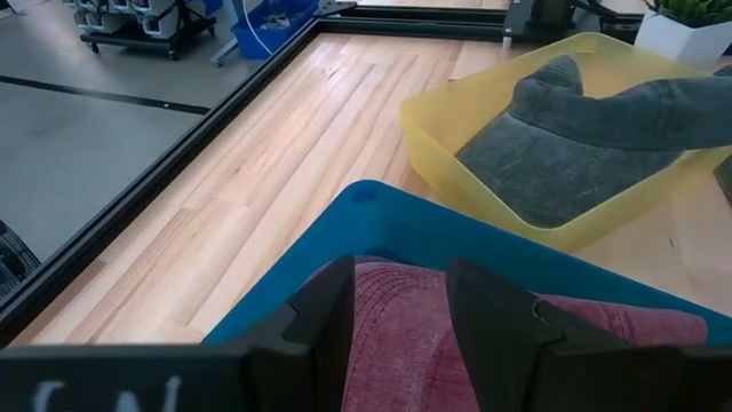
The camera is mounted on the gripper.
### Side offset from my fingertips to the yellow bin at <446, 115>, in cm?
6.8 right

### The hat at <570, 147>, the blue bin at <378, 222>: which is nearer to the fingertips?
blue bin

### How far ahead of the fingertips is the yellow bin at <446, 115>, measured along the gripper's pointing direction, in cm? Just the number.
29.5

